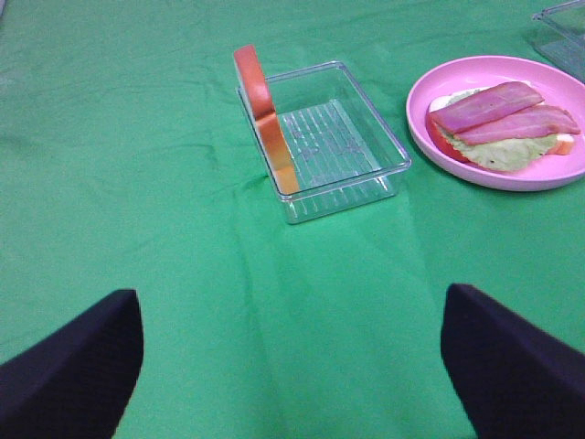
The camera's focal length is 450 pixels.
<question>Exercise: find the lateral displacement from the fingertips to the plate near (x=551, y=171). In inches, please.</question>
<answer>right 10.7</answer>
